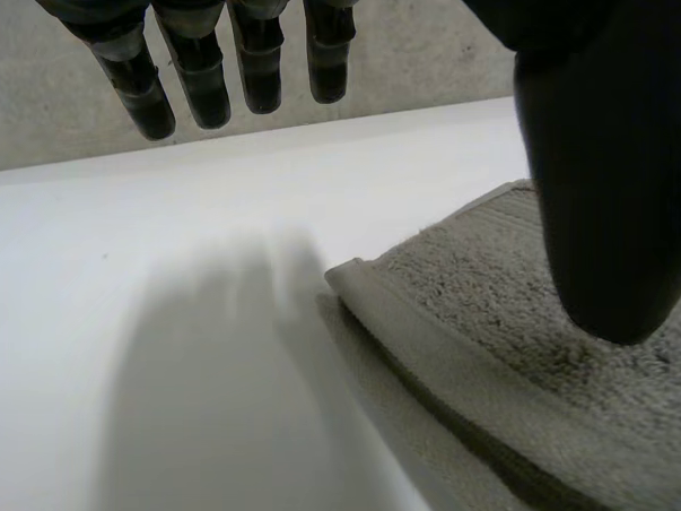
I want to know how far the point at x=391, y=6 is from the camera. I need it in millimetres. 603 millimetres
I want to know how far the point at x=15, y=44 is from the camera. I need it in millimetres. 516 millimetres
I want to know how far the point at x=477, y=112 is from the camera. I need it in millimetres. 607 millimetres
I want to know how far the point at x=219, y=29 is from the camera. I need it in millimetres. 558 millimetres
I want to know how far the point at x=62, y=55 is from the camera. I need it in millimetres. 532 millimetres
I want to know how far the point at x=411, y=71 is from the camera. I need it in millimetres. 646 millimetres
